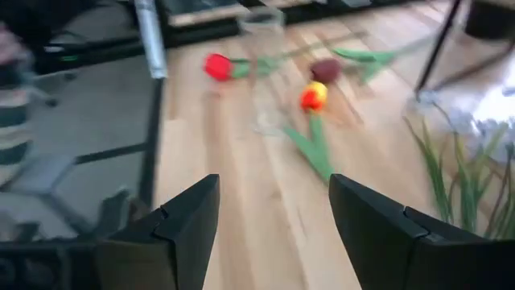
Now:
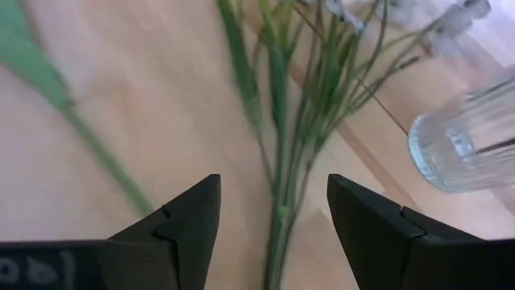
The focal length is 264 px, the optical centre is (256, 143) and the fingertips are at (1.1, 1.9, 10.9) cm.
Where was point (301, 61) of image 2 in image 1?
[490, 201]
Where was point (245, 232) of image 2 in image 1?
out of view
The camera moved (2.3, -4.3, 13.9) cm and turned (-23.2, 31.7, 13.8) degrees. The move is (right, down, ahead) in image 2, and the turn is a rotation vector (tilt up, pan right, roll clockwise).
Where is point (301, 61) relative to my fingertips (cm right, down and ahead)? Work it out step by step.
In image 1: (490, 201)
Lens distortion: small
Without the rotation = (490, 201) rotated by (23.2, -31.7, -13.8) degrees = (298, 60)
Shift in x = 298 - 301 = -3 px, too small to triangulate
Depth: about 18.4 cm
Right of the camera = (x - centre x) * depth / focal length = (301 - 256) * 18.4 / 264 = 3.1 cm
Down from the camera = (y - centre y) * depth / focal length = (61 - 143) * 18.4 / 264 = -5.7 cm
From the fingertips = (right, down, depth) - fingertips = (3.1, -5.7, 18.4) - (1.1, 1.9, 10.9) = (2.0, -7.6, 7.5) cm
Between the fingers? no
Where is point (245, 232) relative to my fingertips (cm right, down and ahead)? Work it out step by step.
In image 1: out of view, so can't triangulate
Depth: about 14.1 cm
Right of the camera = (x - centre x) * depth / focal length = (245 - 256) * 14.1 / 264 = -0.6 cm
Down from the camera = (y - centre y) * depth / focal length = (232 - 143) * 14.1 / 264 = 4.8 cm
From the fingertips = (right, down, depth) - fingertips = (-0.6, 4.8, 14.1) - (1.1, 1.9, 10.9) = (-1.7, 2.9, 3.2) cm
Between the fingers? no
